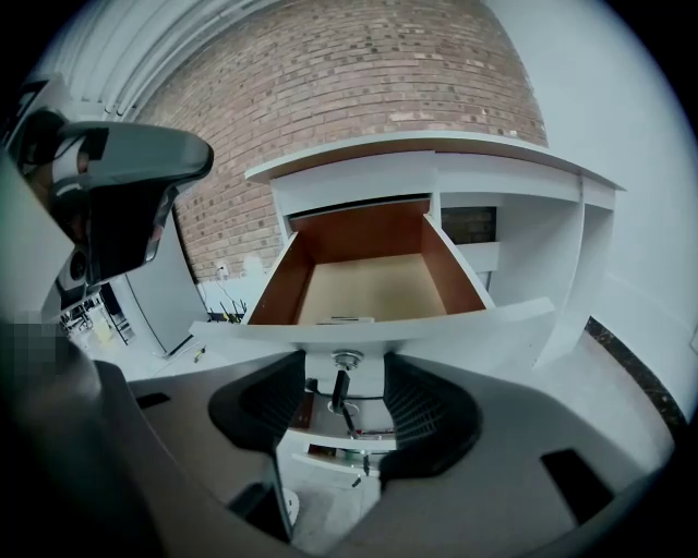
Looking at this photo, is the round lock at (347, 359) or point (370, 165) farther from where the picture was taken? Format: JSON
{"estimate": "point (370, 165)"}
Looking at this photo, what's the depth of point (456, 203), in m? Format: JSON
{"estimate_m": 0.618}
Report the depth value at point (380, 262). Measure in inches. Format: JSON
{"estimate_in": 14.9}
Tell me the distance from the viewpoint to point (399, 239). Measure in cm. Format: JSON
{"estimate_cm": 35.0}
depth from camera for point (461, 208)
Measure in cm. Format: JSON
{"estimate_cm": 70.5}
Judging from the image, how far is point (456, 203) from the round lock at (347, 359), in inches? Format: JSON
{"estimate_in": 31.5}
